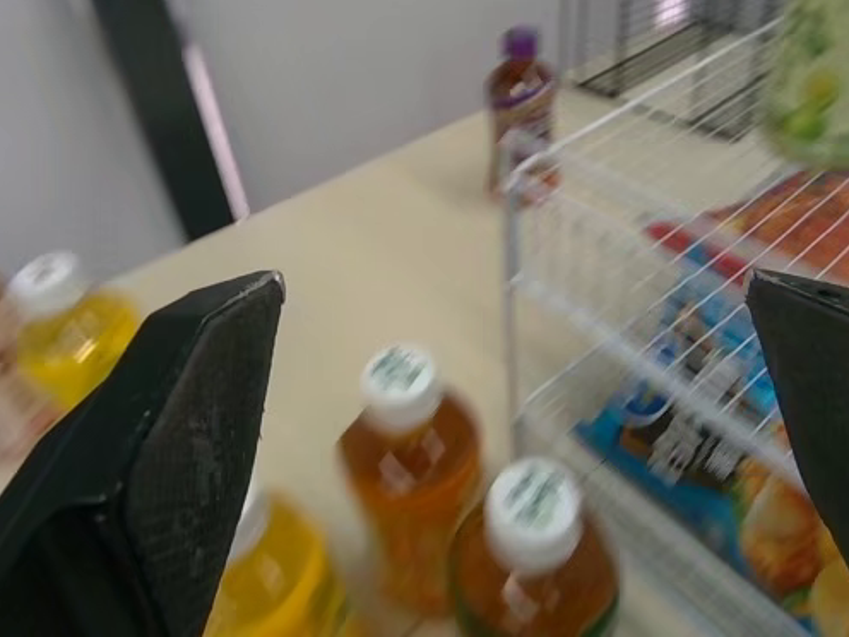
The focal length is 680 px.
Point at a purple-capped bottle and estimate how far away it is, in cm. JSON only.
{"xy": [521, 88], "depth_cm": 55.1}
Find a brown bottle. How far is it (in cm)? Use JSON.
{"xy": [533, 567], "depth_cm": 21.8}
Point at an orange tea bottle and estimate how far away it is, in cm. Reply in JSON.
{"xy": [411, 461], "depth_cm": 27.3}
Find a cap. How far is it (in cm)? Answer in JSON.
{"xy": [533, 500], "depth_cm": 22.1}
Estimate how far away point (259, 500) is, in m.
0.231
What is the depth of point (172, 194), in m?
0.752
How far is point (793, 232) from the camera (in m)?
0.364
